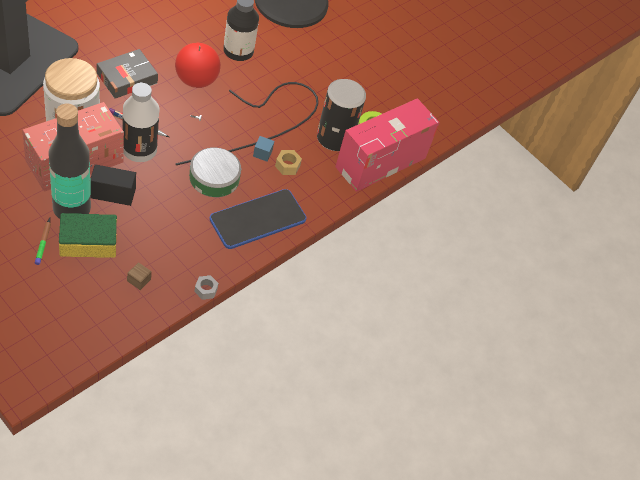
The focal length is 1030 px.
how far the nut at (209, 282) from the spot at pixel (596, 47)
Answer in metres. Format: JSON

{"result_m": 0.99}

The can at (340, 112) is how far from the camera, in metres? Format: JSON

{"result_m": 1.73}

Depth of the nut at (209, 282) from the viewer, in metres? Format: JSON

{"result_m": 1.61}

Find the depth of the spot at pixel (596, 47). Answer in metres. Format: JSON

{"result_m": 2.09}

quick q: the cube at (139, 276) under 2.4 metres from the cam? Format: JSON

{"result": true}

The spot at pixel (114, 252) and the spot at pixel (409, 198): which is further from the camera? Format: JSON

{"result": "spot at pixel (409, 198)"}

